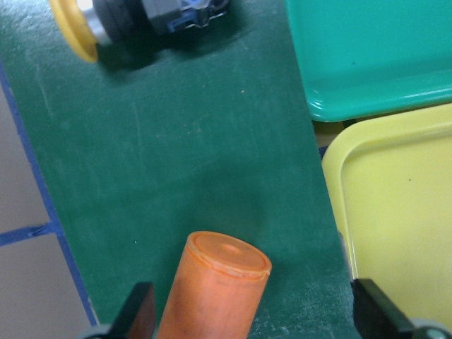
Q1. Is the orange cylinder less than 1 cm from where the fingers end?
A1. No.

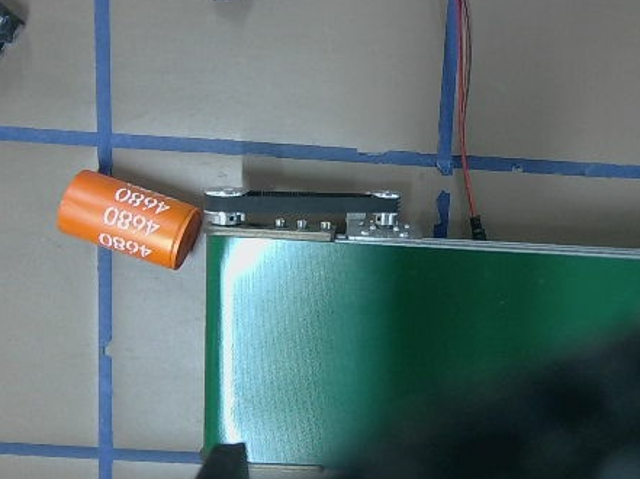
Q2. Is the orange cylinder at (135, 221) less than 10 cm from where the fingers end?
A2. No.

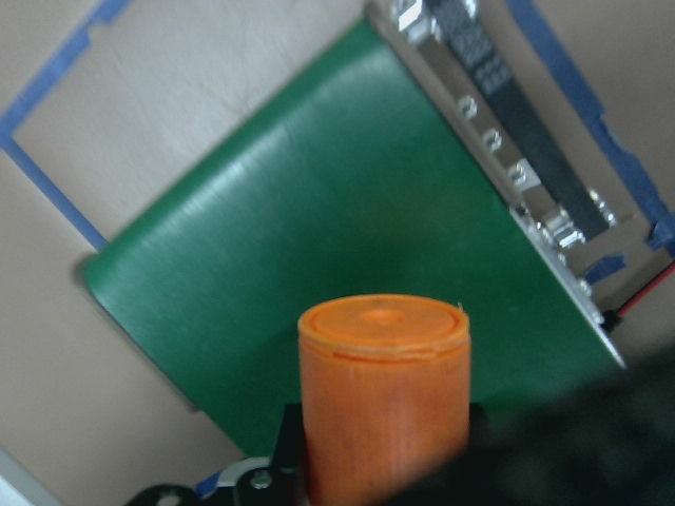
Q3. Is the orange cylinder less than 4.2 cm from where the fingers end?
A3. No.

